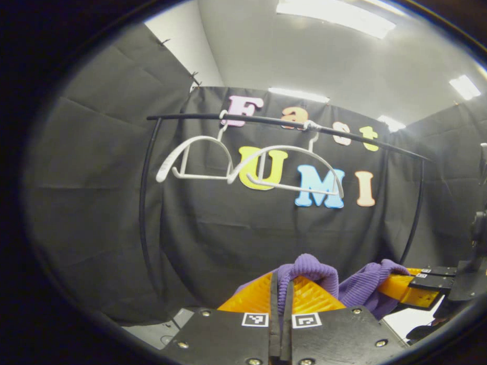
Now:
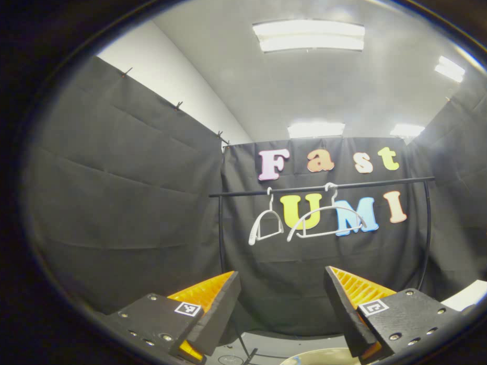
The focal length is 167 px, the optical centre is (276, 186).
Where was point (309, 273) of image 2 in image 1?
[257, 245]
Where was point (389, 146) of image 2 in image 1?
[372, 127]
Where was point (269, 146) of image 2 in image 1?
[243, 93]
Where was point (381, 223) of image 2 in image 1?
[347, 202]
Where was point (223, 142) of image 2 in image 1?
[195, 83]
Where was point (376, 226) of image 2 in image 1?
[341, 204]
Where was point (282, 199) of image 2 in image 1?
[241, 149]
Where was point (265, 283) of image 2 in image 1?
[201, 250]
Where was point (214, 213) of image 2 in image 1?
[159, 156]
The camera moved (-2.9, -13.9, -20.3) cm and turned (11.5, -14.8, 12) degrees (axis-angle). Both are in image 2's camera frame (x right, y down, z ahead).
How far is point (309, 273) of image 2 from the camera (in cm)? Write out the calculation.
Same point in image 1: (257, 245)
Lens distortion: too large to triangulate
Depth ≈ 103.7 cm
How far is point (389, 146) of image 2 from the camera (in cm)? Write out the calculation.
Same point in image 1: (372, 127)
Lens distortion: too large to triangulate
Depth ≈ 126.7 cm
